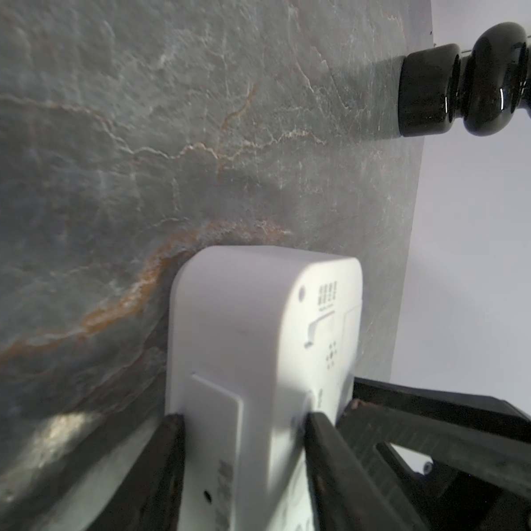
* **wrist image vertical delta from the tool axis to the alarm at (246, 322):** up: 3.9cm
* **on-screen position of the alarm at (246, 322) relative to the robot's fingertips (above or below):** above
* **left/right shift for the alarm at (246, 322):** right: 0.2cm
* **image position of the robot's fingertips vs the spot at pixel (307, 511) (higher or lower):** higher
